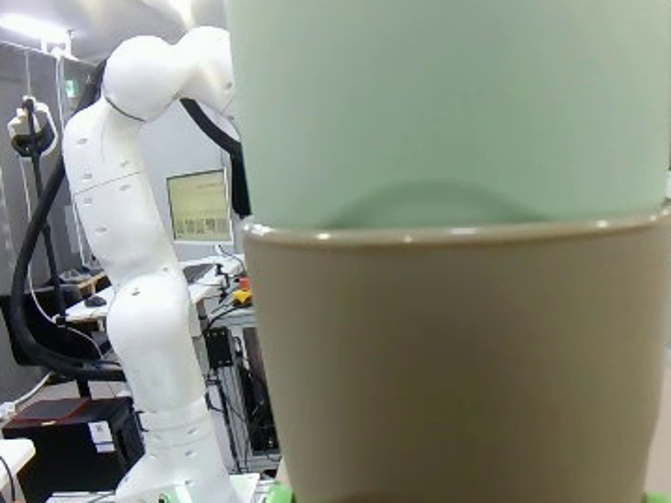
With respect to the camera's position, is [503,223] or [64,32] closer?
[503,223]

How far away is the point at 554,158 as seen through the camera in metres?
0.089

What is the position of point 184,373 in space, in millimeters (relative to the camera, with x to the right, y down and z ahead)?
(-217, 168, 929)

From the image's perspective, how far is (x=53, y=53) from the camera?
495.8cm

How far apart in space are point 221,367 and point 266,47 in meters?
2.462

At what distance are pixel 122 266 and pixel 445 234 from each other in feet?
2.834

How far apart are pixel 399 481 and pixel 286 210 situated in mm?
44

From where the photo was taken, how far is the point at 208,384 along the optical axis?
98.11 inches

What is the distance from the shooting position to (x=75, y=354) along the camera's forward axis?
264.6cm

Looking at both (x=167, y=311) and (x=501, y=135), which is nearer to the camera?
(x=501, y=135)

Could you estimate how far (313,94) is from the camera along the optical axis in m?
0.096

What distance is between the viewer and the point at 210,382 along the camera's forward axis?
2.476 m

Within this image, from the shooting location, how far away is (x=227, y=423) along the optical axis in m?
2.472

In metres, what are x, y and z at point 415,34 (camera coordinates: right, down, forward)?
(0.009, -0.027, 0.080)

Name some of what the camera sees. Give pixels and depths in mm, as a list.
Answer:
- taupe cup (462, 451): 86 mm

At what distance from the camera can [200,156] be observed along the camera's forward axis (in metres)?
3.303

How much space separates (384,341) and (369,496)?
0.99 inches

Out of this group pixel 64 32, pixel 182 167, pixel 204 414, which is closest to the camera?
pixel 204 414
